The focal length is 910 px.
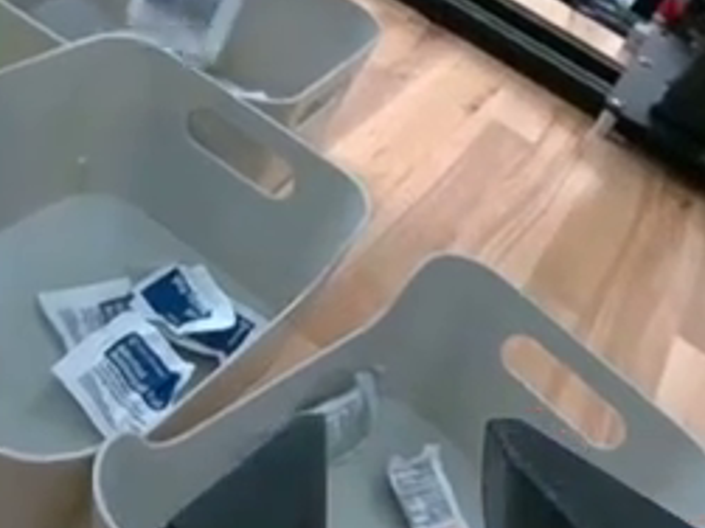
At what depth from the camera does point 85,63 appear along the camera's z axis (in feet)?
1.211

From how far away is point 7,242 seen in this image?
380mm

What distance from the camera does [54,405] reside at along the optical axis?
331 mm

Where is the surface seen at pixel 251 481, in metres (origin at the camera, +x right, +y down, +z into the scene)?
(-0.010, 0.021, 0.085)

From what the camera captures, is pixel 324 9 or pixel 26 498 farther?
pixel 324 9

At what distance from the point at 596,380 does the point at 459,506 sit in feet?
0.247

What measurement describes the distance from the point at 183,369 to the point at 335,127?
0.786 ft

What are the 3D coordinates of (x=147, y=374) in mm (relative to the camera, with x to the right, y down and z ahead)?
(-79, 43, 346)

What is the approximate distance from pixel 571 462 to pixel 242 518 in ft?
0.115

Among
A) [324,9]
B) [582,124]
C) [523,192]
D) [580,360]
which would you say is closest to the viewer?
[580,360]

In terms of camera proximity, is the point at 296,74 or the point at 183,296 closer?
the point at 183,296

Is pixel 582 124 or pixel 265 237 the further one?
pixel 582 124

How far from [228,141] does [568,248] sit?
0.814ft

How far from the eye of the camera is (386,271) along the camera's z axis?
18.54 inches

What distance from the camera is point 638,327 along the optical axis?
519 millimetres

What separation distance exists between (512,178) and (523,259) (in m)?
0.082

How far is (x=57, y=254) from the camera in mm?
388

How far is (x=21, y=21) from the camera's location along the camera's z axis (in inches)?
16.28

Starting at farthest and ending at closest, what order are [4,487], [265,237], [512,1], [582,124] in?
[512,1] → [582,124] → [265,237] → [4,487]

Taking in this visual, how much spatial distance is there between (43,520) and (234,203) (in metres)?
0.180

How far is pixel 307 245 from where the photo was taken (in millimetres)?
386

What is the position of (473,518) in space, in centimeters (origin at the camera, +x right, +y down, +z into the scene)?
(4.8, 10.3, 36.3)

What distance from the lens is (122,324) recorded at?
1.151 feet
